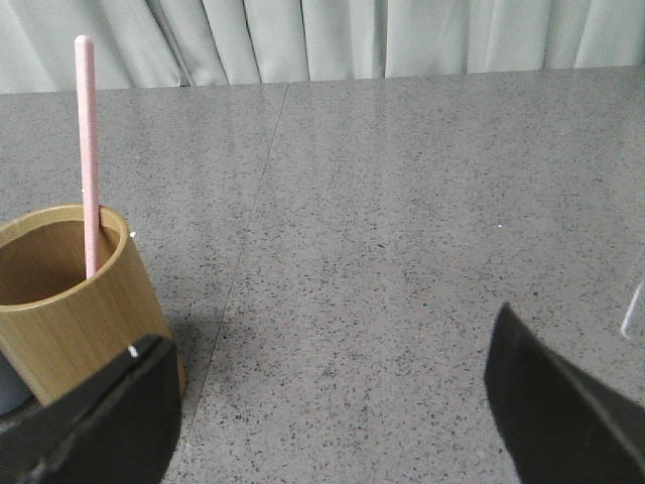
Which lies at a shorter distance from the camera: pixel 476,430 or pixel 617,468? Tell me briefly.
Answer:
Pixel 617,468, by the look of it.
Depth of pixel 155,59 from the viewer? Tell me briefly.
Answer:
71.6cm.
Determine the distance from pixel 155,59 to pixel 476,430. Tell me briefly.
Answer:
My estimate is 64.3cm.
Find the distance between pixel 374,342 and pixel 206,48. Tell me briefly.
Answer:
51.4cm
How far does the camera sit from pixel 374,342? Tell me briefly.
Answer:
Its depth is about 35.3cm.
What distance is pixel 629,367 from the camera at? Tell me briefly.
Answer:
I'd estimate 32.2cm.
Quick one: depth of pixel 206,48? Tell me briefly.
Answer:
Around 69.3cm.
